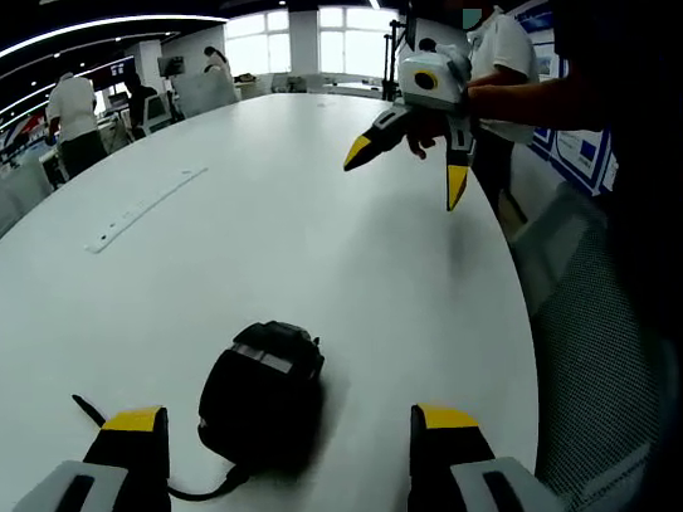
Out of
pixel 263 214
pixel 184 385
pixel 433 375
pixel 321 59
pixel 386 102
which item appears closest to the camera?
pixel 184 385

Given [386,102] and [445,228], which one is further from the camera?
[386,102]

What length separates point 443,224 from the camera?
376mm

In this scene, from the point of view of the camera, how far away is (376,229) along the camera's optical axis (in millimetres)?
345

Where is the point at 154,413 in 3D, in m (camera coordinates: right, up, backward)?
(-0.070, -0.060, -0.070)

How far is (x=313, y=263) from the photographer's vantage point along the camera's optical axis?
11.25 inches

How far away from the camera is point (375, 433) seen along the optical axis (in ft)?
0.52

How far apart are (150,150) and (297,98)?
966mm

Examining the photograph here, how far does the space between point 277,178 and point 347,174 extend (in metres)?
0.13

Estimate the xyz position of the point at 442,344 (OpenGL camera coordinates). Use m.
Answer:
(0.094, -0.077, -0.222)

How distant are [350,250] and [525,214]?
2350 mm

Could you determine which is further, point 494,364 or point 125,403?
point 494,364

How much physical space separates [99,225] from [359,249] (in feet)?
1.43

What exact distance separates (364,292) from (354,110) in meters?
1.08

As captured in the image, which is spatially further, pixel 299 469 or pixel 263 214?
pixel 263 214

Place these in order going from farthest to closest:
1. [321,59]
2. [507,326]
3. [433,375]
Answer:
[321,59] > [507,326] > [433,375]

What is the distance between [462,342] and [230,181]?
1.401 feet

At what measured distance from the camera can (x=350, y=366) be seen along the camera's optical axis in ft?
0.65

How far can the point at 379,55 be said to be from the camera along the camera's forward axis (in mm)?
4340

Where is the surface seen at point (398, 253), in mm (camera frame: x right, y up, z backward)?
(67, 4, -313)

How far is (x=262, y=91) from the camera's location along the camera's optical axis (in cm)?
497.2

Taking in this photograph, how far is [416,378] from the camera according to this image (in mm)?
195

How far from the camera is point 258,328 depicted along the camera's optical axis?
0.13 meters
